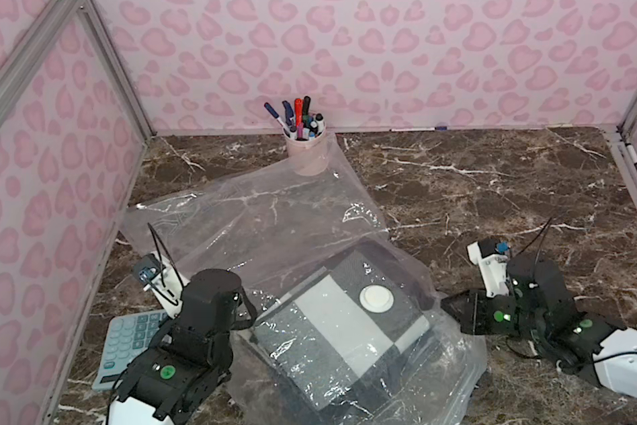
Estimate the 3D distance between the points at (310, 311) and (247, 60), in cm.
58.9
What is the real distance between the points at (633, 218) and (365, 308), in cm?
64.2
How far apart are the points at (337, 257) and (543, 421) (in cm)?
42.6
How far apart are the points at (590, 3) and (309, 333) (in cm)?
84.3
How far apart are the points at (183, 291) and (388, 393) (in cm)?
32.9
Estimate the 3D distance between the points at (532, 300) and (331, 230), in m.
0.495
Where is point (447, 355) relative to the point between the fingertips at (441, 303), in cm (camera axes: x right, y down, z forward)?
0.8, 8.4, -0.6
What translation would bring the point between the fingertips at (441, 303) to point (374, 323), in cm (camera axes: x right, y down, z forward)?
-11.3, 2.2, -3.7
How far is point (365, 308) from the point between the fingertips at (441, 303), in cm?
13.4
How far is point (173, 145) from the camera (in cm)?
121.5
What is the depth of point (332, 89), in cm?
118.5
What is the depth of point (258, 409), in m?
0.832
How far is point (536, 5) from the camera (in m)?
1.026
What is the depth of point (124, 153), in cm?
119.3
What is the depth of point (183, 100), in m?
1.206
